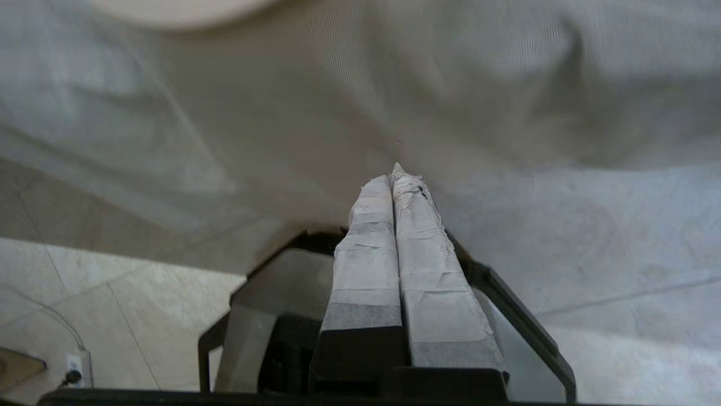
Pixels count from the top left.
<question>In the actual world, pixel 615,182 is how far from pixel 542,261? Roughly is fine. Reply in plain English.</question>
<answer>The distance separating pixel 615,182 and pixel 542,261 is roughly 16 cm.</answer>
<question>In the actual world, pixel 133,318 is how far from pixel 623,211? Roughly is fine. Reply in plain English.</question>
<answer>The distance separating pixel 133,318 and pixel 623,211 is roughly 113 cm.</answer>
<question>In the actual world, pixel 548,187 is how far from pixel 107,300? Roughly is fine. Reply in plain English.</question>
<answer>The distance separating pixel 548,187 and pixel 107,300 is roughly 111 cm.</answer>
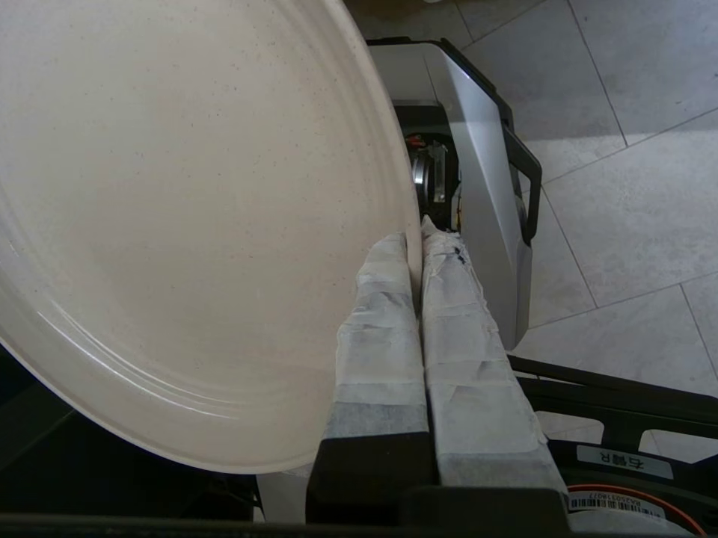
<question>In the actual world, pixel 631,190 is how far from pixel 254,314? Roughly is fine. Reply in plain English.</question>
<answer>The distance separating pixel 631,190 and pixel 254,314 is roughly 102 cm.</answer>
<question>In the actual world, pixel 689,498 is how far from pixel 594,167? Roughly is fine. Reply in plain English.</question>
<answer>The distance separating pixel 689,498 and pixel 594,167 is roughly 92 cm.</answer>
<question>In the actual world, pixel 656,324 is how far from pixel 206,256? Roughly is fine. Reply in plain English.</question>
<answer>The distance separating pixel 656,324 and pixel 206,256 is roughly 118 cm.</answer>
